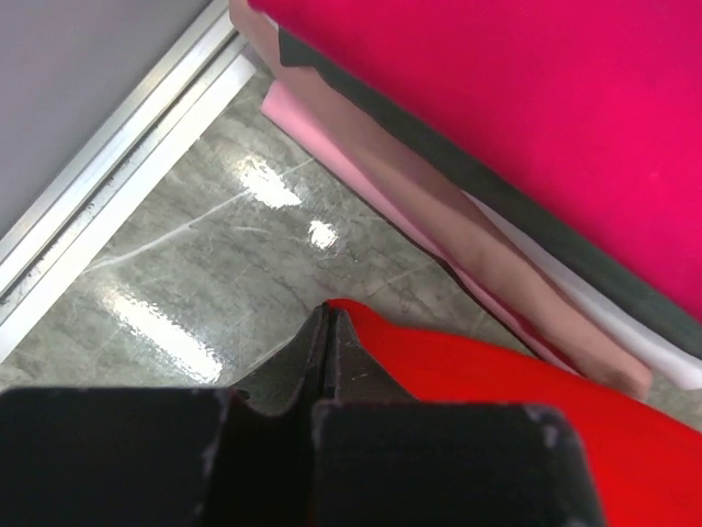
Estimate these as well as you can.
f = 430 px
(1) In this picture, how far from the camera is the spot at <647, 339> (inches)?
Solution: 7.1
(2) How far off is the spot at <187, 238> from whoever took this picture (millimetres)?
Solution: 211
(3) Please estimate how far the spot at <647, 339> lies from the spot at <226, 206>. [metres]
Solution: 0.200
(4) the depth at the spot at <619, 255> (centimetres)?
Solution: 13.4
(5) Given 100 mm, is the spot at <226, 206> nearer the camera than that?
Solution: No.
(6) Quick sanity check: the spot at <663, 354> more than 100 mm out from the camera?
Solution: Yes.
